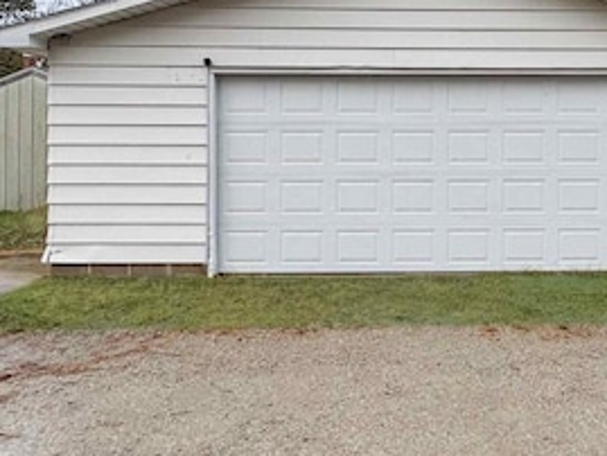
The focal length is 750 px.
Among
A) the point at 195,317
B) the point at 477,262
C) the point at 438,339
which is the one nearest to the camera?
the point at 438,339

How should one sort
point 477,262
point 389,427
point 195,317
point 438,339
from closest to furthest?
point 389,427
point 438,339
point 195,317
point 477,262

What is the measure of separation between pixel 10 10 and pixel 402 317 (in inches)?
1304

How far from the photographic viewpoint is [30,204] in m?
12.5

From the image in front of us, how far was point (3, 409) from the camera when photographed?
4241mm

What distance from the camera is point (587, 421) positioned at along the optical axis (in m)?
3.53

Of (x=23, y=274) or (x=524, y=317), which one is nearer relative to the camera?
(x=524, y=317)

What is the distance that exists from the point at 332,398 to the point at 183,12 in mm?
4369

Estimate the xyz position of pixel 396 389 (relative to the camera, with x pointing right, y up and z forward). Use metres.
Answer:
(0.52, -0.86, 4.16)

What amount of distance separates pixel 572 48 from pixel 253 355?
4.06 meters

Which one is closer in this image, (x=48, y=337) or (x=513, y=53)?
(x=48, y=337)

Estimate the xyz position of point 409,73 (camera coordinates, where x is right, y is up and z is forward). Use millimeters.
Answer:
(1006, 1464, 6978)

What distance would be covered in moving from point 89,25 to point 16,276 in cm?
249

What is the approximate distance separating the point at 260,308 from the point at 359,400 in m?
2.30

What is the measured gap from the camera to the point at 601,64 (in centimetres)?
660

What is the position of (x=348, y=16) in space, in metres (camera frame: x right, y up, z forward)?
(0.42, 1.97, 6.92)

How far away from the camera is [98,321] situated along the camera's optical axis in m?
6.01

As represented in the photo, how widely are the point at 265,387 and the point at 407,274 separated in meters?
3.14

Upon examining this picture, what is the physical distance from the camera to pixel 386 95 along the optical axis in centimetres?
708

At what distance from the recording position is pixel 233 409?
401 cm

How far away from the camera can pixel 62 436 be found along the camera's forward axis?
3778 mm

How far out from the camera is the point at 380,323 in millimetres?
5568
